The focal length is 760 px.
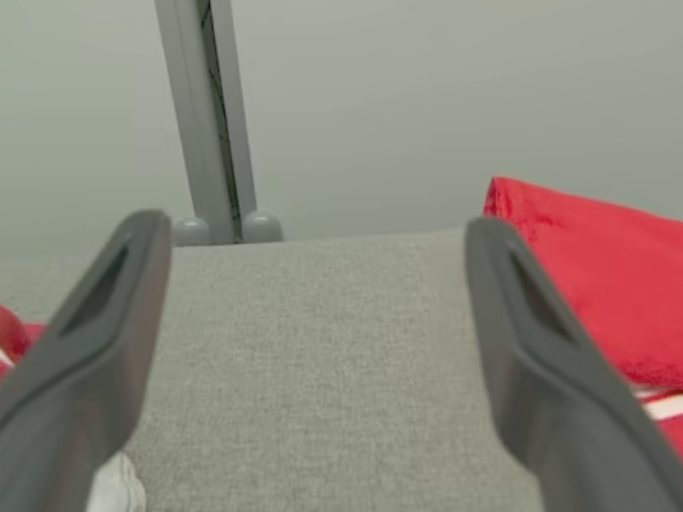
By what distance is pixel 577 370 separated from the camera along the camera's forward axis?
3.18 inches

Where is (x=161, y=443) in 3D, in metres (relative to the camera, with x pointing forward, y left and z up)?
(0.295, 0.069, -0.071)

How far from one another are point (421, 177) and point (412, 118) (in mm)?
60

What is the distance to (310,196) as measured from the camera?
0.741m

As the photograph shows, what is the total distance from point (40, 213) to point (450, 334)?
0.543 meters

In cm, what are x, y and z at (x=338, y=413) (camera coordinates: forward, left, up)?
(30.4, 0.1, -6.1)

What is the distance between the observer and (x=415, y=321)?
0.361 meters

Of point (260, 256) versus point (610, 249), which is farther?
point (260, 256)

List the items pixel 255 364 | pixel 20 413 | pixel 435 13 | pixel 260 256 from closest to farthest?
1. pixel 20 413
2. pixel 255 364
3. pixel 260 256
4. pixel 435 13

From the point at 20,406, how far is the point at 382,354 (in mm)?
267

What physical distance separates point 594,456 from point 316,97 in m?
0.640

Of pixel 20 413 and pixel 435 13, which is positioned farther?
pixel 435 13

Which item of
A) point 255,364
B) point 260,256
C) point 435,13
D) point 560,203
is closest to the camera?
point 255,364

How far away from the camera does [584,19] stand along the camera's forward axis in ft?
2.110

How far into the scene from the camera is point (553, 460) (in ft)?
0.257

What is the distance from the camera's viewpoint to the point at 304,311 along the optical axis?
1.233 feet

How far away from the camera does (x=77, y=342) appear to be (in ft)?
0.270

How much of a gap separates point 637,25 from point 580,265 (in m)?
0.398

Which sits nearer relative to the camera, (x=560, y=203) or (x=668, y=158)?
(x=560, y=203)

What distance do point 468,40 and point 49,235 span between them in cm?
45.5

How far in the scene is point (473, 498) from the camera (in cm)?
26.4

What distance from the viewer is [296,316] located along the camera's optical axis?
370 mm

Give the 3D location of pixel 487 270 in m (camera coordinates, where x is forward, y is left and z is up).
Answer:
(0.097, -0.018, -0.002)
